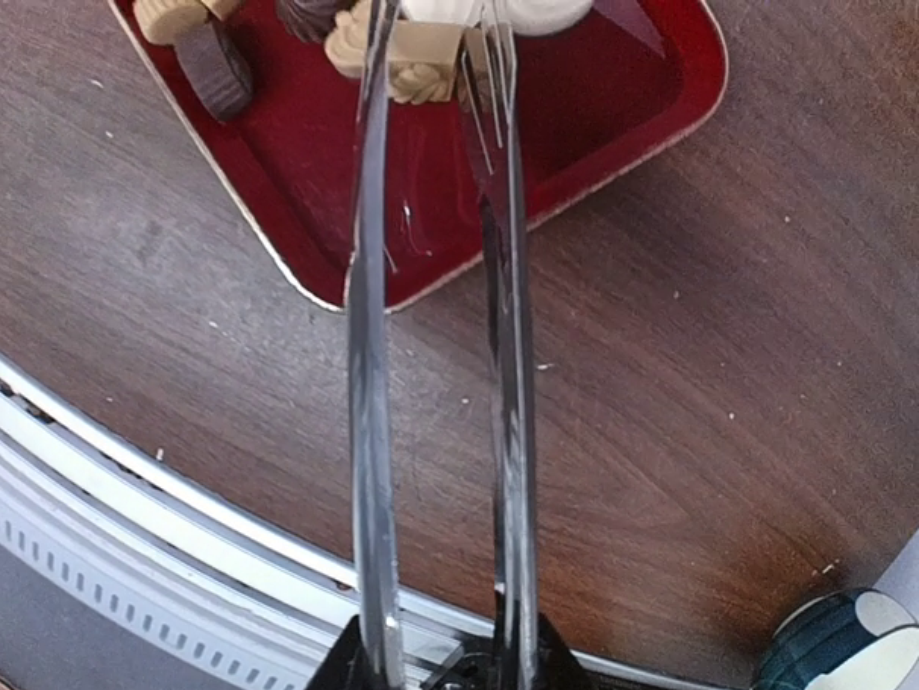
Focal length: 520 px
quick check: the red tray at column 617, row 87 left or right of the tool tip
In the photo, the red tray is found to the right of the gripper.

quick check: the chocolate at column 216, row 69 left or right of the tool tip
In the photo, the chocolate at column 216, row 69 is found to the left of the gripper.

Ignoring left-right and up-down, how far ahead of the fingers along the gripper's axis is the chocolate at column 216, row 69, in inches?
To be level with the chocolate at column 216, row 69, the gripper must still advance 3.8 inches.

What distance along the pointing axis separates the jaws from the red tray, in inches?
Looking down the gripper's axis, the fingertips are behind the red tray by 4.7 inches.

image from the wrist: is it up or down to get on the red tray
Going by the hand-eye camera, the hand must shift toward the red tray up.

Would the jaws have to travel up or down in the wrist-cam image to be aimed directly at the chocolate at column 216, row 69?
Per the wrist feed, pointing the jaws at the chocolate at column 216, row 69 needs a move up.

